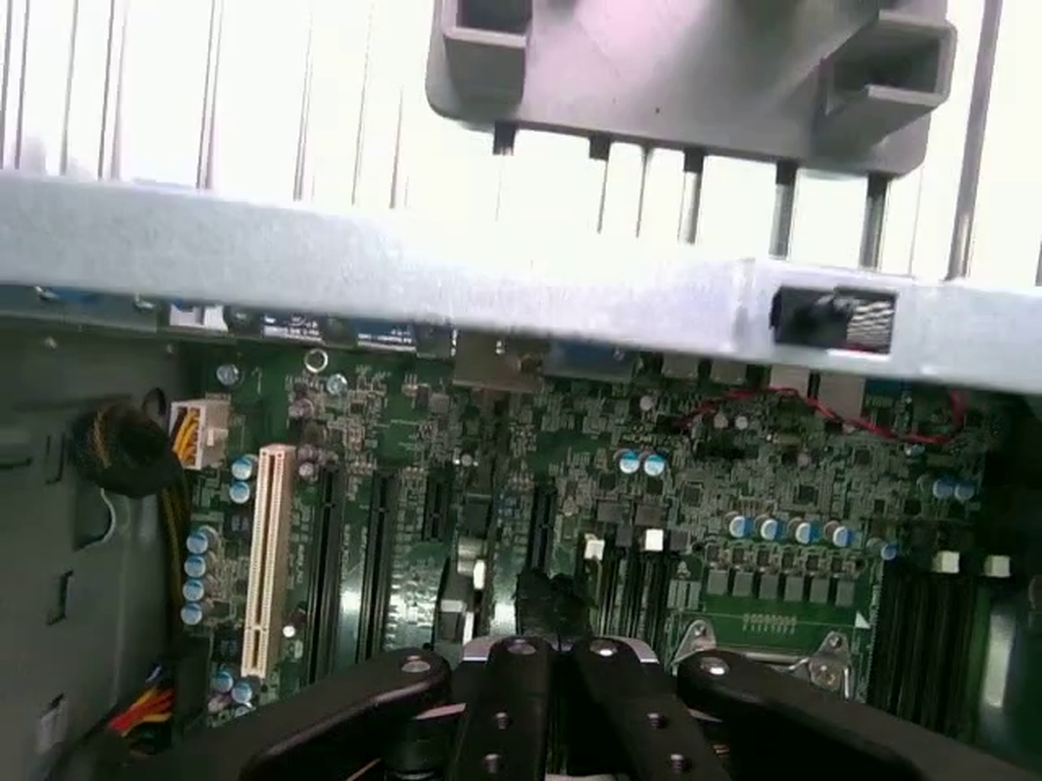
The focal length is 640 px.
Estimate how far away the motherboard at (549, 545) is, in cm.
24.3
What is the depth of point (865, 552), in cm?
25.6
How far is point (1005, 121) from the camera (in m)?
0.272
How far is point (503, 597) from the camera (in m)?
0.251
